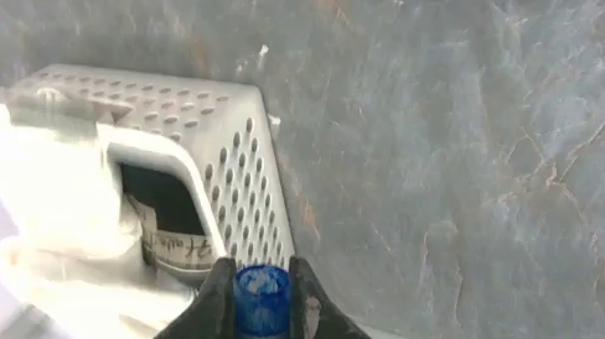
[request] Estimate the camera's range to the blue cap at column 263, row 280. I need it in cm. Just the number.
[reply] 11.9
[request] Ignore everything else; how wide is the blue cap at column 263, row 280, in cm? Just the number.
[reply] 1.1
